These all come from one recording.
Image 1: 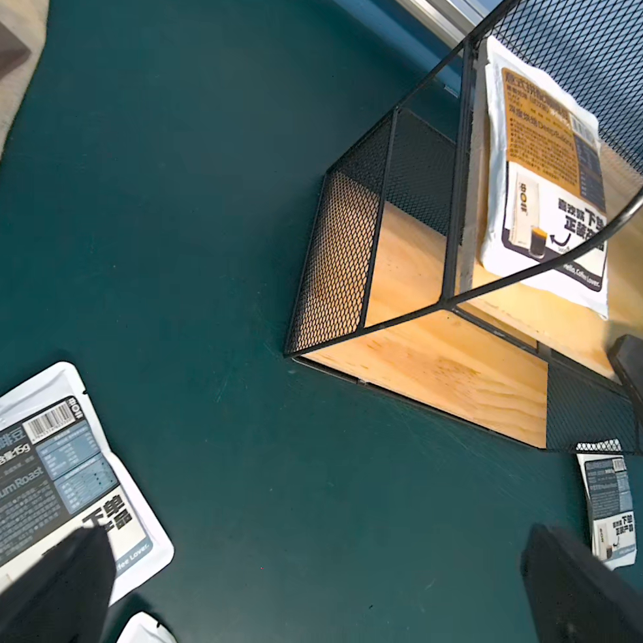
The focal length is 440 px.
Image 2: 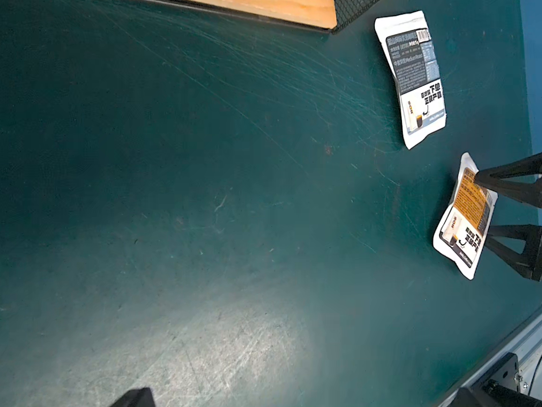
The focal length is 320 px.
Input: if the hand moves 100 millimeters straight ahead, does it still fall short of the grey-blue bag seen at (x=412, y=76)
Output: yes
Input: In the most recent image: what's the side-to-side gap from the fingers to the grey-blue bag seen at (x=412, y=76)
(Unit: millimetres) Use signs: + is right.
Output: 113
